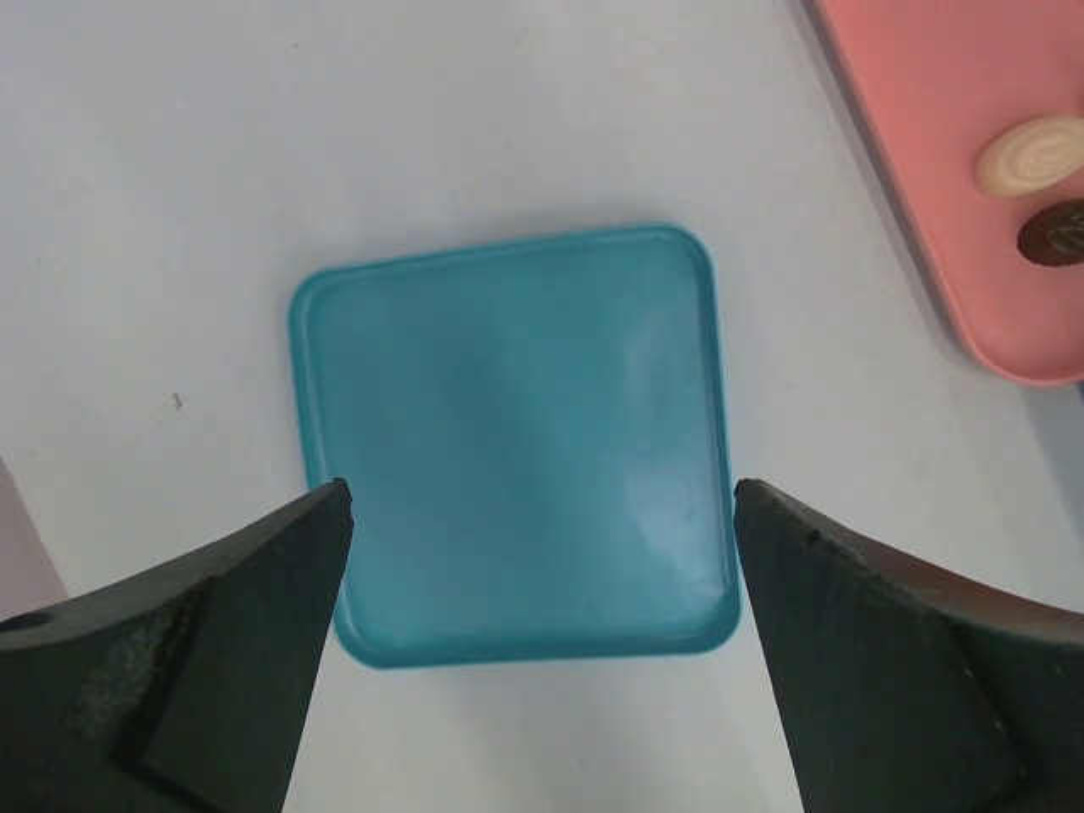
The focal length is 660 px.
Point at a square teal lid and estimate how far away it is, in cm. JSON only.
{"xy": [514, 398], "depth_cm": 29.1}
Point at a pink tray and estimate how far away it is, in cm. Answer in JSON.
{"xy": [945, 71], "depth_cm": 25.2}
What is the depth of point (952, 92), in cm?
25.3
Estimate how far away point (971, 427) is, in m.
0.27
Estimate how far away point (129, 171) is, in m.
0.30
